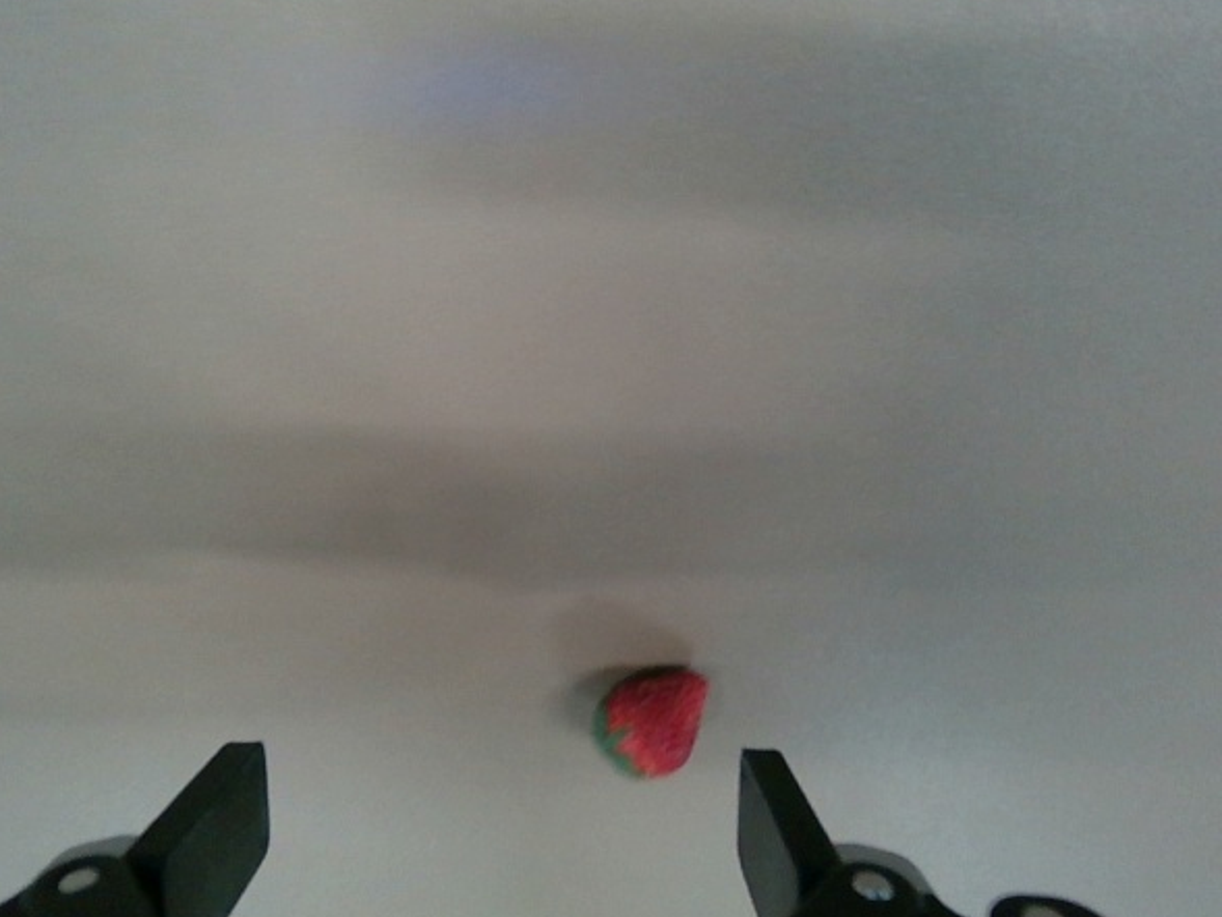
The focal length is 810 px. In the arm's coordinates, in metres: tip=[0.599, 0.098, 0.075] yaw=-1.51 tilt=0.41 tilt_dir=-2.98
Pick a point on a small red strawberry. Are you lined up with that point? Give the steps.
Small red strawberry: at (648, 716)
Where the gripper would land: (510, 543)
Gap right in the picture ≈ 0.040 m
Gap up in the picture ≈ -0.055 m
Picture right, in the arm's axes = (cos(yaw), sin(yaw)) = (cos(-1.51), sin(-1.51)) = (0.061, -0.998)
Picture up, in the arm's axes = (-sin(yaw), cos(yaw)) = (0.998, 0.061)
Move = gap right * picture right + gap up * picture up = 0.040 * (0.061, -0.998) + (-0.055) * (0.998, 0.061) = (-0.052, -0.043) m
Target = tip + move = (0.599, 0.098) + (-0.052, -0.043) = (0.547, 0.055) m
Distance to move = sqrt((-0.052)^2 + (-0.043)^2) = 0.067 m
Lined up (within 0.02 m)? 0.067 >= 0.02, so no
